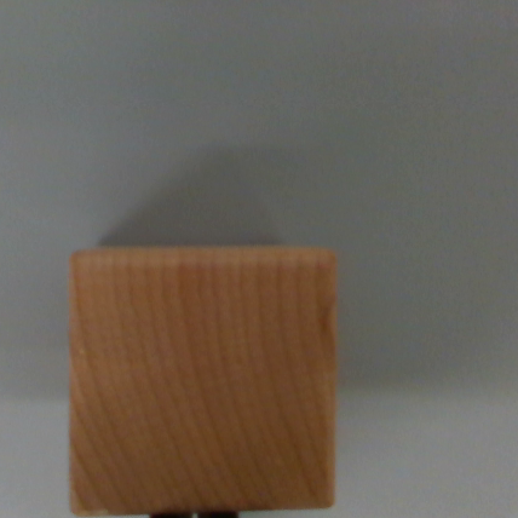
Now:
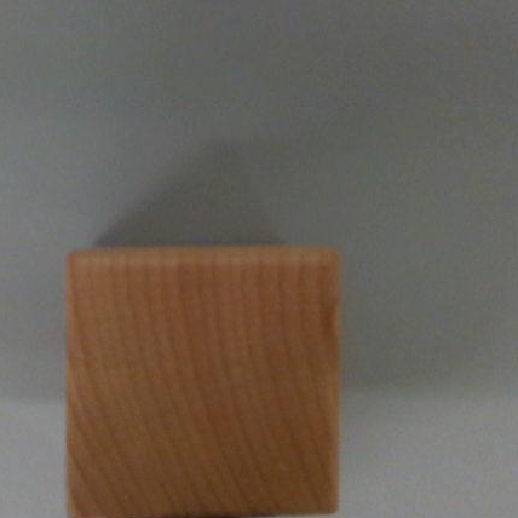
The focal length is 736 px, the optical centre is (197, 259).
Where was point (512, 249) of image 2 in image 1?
[514, 55]
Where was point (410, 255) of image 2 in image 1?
[414, 60]
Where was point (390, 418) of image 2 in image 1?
[392, 222]
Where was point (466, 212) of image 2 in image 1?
[470, 17]
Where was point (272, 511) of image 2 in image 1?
moved
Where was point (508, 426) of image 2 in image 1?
[510, 232]
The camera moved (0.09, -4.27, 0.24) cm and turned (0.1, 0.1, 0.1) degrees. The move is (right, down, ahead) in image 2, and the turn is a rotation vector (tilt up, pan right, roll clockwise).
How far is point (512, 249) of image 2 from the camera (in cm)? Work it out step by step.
Same point in image 1: (514, 55)
Lens distortion: small
Without the rotation = (514, 55) rotated by (-0.1, -0.1, -0.1) degrees = (512, 56)
Shift in y = 56 − 249 = -193 px
Pixels from centre = 56 − 259 = -203 px
Depth = (focal length × move down − pixels from centre × move ahead) / shift = (736 × (-4.27) − (-203) × 0.24) / (-193) = (-3142.72 − (-48.72)) / (-193) = -3094 / (-193) = 16.0 cm
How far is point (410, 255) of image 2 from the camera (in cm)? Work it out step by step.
Same point in image 1: (414, 60)
Lens distortion: small
Without the rotation = (414, 60) rotated by (-0.1, -0.1, -0.1) degrees = (412, 61)
Shift in y = 61 − 255 = -194 px
Pixels from centre = 61 − 259 = -198 px
Depth = (focal length × move down − pixels from centre × move ahead) / shift = (736 × (-4.27) − (-198) × 0.24) / (-194) = (-3142.72 − (-47.52)) / (-194) = -3095.2 / (-194) = 16.0 cm
